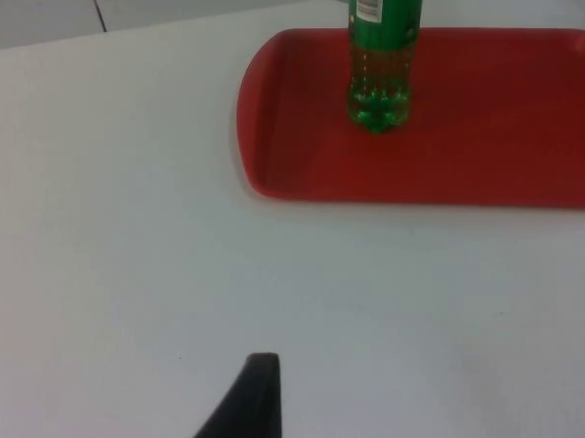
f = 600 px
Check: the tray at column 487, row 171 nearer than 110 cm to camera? yes
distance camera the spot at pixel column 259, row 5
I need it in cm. around 74.0 cm
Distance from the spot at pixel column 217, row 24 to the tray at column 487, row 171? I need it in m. around 0.372 m
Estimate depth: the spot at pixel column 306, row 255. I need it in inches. around 19.3 in
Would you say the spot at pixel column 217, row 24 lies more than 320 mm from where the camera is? yes
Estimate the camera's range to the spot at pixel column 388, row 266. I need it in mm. around 478 mm
